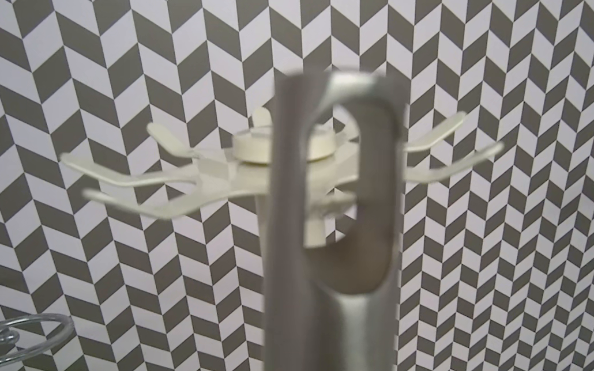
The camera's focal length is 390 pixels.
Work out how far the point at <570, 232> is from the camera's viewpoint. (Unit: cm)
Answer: 45.5 centimetres
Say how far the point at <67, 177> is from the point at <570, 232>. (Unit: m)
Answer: 0.532 metres
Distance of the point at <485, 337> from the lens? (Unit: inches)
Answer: 18.3 inches
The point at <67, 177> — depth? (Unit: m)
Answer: 0.322 metres
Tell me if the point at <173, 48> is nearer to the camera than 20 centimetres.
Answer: no
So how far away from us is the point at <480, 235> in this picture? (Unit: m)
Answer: 0.432 metres
